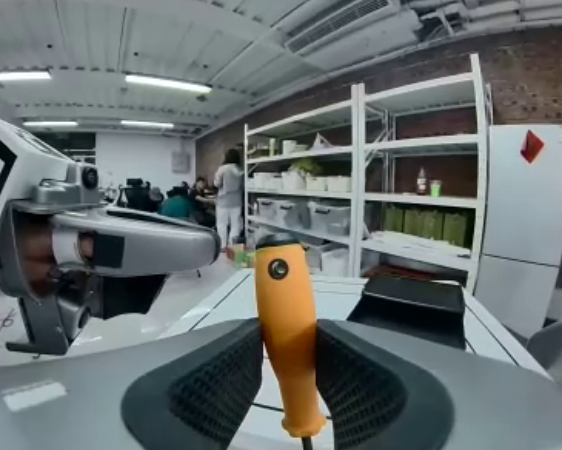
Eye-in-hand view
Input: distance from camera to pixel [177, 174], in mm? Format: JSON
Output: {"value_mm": 5568}
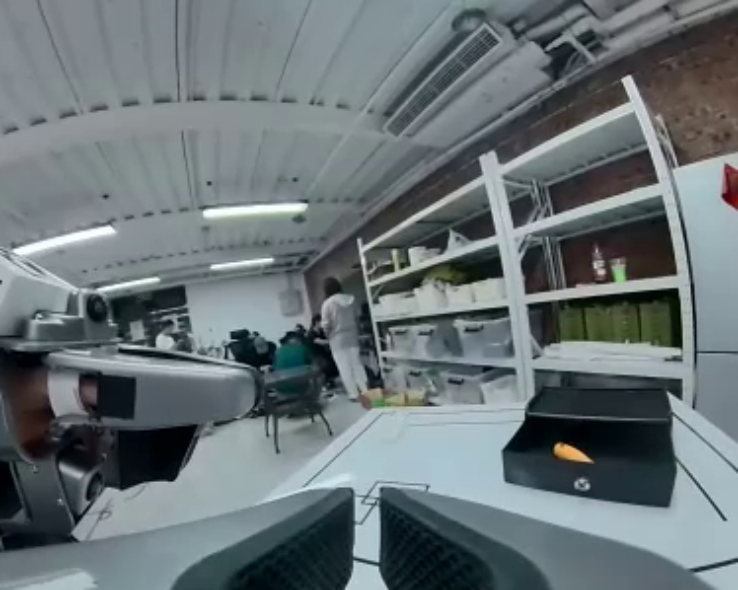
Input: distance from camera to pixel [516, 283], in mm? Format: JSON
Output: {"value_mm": 1837}
